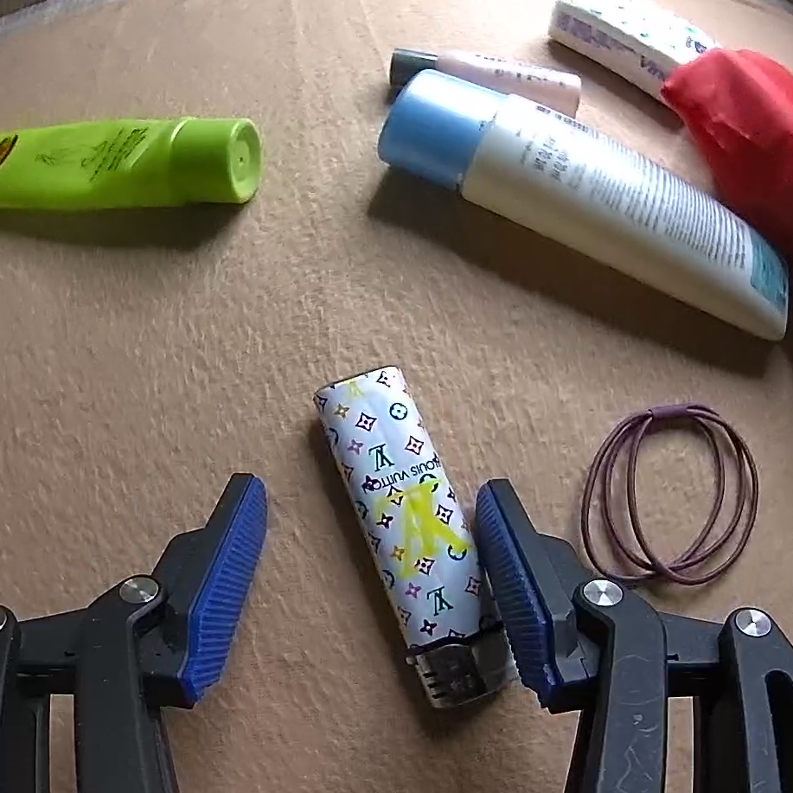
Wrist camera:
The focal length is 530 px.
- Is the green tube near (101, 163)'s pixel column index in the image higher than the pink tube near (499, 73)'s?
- no
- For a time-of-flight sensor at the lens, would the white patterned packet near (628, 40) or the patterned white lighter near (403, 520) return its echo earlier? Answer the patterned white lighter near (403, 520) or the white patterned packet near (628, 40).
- the patterned white lighter
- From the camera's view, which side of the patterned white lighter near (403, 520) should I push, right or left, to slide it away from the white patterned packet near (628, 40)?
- right
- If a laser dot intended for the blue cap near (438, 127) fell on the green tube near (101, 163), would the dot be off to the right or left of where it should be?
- left
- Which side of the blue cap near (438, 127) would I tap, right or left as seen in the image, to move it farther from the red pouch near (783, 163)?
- right
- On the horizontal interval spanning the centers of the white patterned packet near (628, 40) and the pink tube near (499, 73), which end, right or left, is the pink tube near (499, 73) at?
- left
